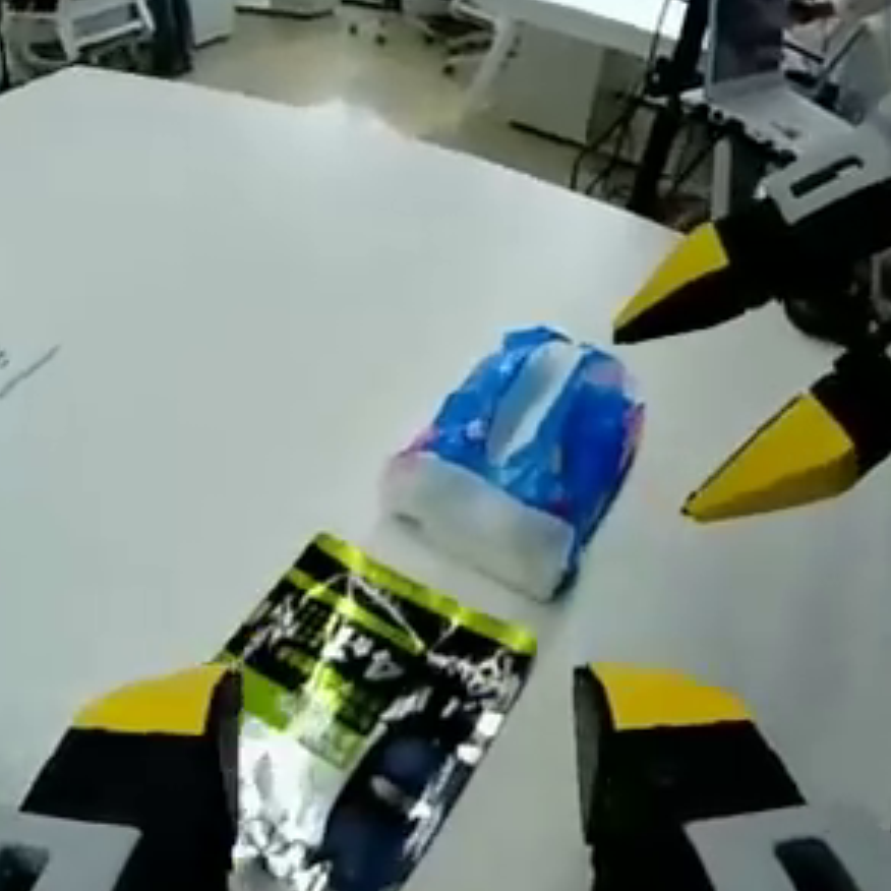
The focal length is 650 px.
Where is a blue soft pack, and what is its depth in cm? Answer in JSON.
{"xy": [517, 450], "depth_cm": 28.0}
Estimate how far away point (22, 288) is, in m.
0.427
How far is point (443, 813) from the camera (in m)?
0.218
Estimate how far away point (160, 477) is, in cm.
32.3
